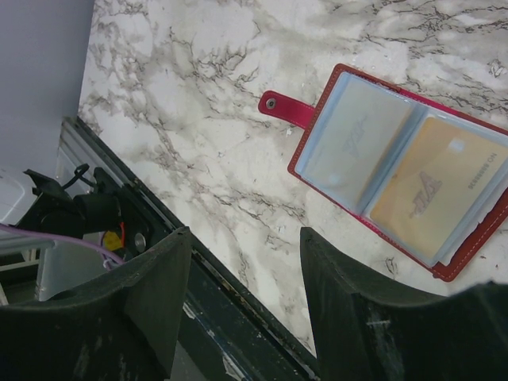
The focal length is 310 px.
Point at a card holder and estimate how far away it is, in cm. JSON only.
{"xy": [401, 170], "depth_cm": 22.7}
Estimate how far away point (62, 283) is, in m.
0.736
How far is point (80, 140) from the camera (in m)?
0.614
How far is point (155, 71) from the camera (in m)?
0.434
